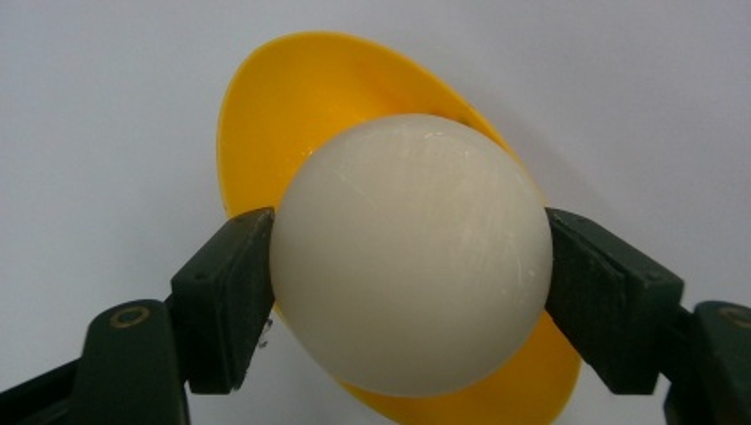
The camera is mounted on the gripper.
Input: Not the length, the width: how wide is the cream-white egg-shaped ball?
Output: 6.3 cm
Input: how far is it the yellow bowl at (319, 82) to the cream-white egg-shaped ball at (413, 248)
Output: 7.2 cm
